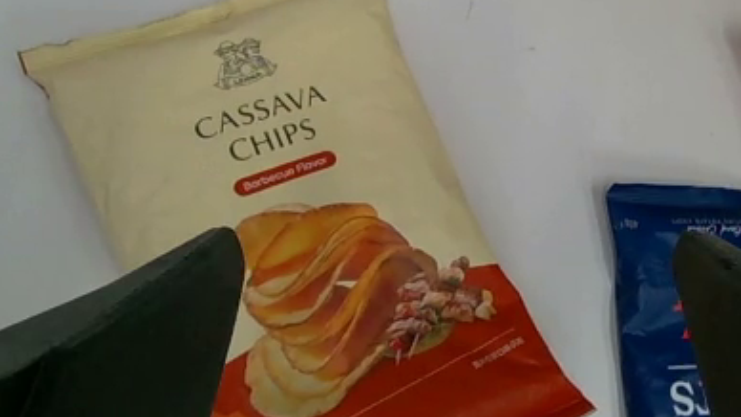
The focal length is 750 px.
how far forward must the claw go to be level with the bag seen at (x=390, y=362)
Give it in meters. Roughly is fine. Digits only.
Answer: 0.07
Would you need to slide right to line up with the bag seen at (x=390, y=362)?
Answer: no
